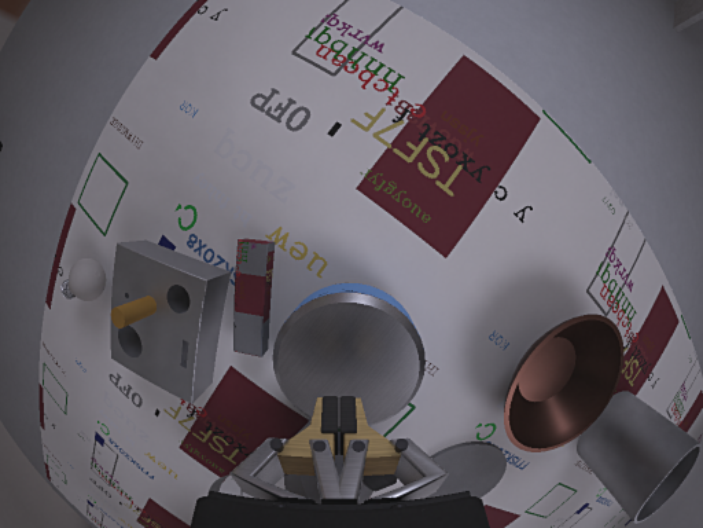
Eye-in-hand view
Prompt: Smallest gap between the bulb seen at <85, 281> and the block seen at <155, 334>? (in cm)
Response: 3

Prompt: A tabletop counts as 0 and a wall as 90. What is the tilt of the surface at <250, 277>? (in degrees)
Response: 0

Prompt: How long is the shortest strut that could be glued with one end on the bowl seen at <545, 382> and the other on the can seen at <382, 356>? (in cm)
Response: 6

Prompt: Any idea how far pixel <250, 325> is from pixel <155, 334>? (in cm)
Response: 7

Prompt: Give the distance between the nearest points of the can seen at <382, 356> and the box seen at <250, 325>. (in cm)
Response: 1

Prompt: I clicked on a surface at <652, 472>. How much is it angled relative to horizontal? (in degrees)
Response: 90

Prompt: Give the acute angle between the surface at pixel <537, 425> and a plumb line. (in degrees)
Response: 37

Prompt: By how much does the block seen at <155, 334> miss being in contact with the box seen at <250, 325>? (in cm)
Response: 1

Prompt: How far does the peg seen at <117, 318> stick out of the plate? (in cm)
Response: 3

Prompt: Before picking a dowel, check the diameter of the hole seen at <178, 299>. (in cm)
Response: 2

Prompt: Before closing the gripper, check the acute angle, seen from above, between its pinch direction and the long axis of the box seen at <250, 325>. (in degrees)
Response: 84

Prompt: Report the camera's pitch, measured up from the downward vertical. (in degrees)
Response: 7

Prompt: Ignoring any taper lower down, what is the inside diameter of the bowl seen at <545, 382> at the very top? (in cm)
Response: 10

